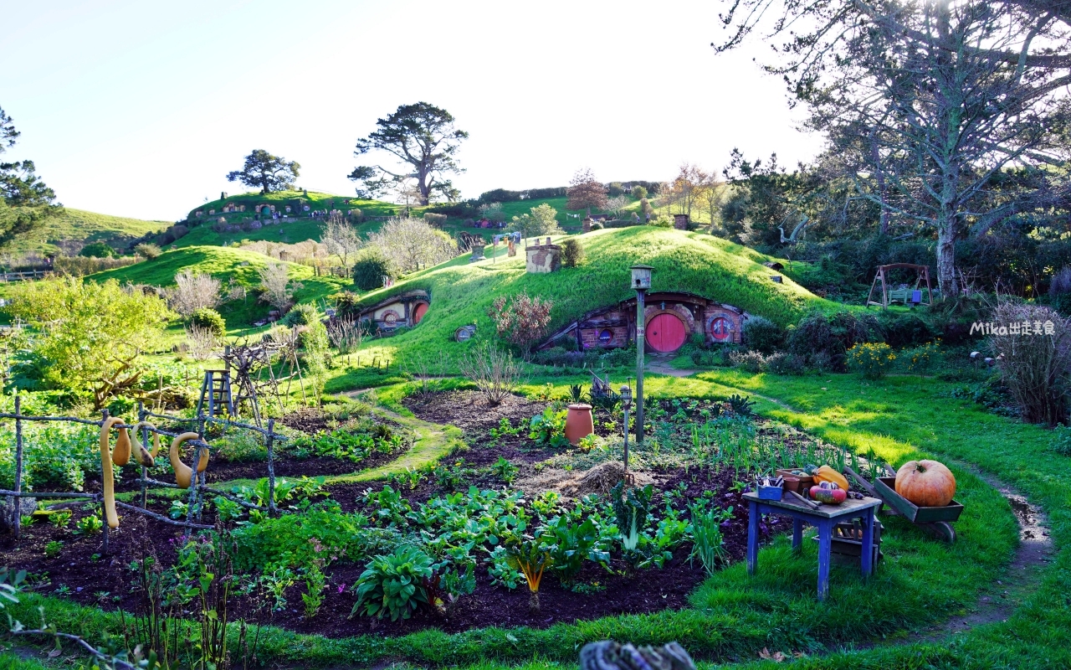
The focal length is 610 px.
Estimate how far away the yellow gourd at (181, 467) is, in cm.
370.5
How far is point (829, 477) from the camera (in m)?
5.56
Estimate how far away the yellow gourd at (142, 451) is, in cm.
384.0
